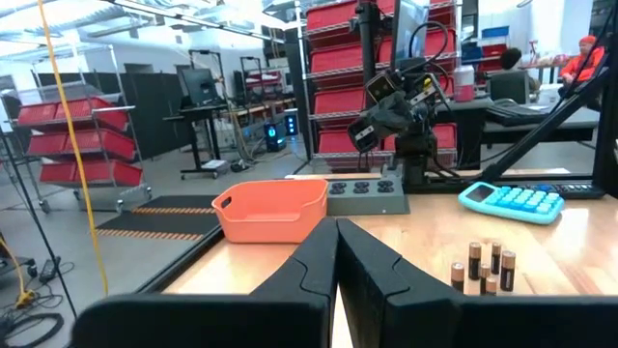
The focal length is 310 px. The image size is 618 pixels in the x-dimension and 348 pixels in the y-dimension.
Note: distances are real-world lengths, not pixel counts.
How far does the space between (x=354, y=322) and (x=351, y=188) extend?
60.9 cm

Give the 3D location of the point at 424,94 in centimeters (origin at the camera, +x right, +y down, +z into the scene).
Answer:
(18.9, -13.8, 52.1)

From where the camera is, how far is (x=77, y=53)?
3.780m

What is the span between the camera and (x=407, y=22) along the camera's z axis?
1.073m

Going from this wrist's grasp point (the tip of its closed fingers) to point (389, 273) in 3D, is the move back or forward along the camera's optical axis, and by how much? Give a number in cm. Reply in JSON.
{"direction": "back", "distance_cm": 4.4}

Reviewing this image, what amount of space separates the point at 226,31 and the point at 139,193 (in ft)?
9.909

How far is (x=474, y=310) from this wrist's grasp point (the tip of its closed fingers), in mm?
76

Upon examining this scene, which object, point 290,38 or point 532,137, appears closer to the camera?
point 532,137

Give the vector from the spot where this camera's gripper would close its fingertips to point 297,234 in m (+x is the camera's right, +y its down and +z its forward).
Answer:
(-0.033, 0.079, 0.426)

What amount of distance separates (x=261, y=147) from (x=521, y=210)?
4.630 m

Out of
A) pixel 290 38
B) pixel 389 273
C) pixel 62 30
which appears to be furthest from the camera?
pixel 62 30

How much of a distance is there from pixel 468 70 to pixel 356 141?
0.762m

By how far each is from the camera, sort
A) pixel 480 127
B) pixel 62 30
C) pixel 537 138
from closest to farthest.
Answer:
1. pixel 537 138
2. pixel 480 127
3. pixel 62 30

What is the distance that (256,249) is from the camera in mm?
548

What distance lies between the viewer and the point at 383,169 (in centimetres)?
86.7

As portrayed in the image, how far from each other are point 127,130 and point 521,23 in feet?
16.361

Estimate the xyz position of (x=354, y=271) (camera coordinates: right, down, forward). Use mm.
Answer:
(11, 25, 83)

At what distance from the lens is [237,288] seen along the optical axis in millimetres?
444

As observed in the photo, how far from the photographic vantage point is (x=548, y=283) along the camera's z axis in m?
0.379

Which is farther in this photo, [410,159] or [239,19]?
[239,19]

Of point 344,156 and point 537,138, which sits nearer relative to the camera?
point 537,138

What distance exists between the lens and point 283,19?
509.1 cm

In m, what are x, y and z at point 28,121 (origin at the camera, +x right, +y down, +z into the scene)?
(-3.041, -0.599, 3.326)

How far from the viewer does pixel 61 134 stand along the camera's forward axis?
11.013ft

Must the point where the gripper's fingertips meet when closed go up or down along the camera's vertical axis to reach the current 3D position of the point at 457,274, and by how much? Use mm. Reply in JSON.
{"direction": "down", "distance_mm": 91}

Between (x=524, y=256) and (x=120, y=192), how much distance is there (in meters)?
4.068

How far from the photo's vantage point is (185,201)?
11.421ft
